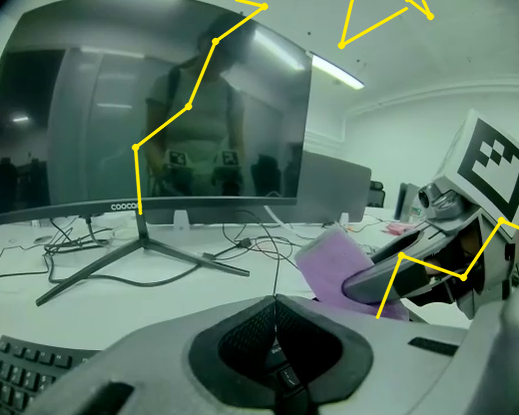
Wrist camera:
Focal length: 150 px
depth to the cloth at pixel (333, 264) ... 128 millimeters
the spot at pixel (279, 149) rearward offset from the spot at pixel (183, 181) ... 71 millimeters
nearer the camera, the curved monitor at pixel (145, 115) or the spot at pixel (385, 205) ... the curved monitor at pixel (145, 115)
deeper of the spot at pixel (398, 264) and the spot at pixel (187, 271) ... the spot at pixel (187, 271)
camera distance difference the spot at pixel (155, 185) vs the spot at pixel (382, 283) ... 105 millimeters
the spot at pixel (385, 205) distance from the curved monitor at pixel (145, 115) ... 3502 millimeters
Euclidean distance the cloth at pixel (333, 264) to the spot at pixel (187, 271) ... 209 millimeters
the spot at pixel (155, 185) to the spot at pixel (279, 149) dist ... 221 millimeters
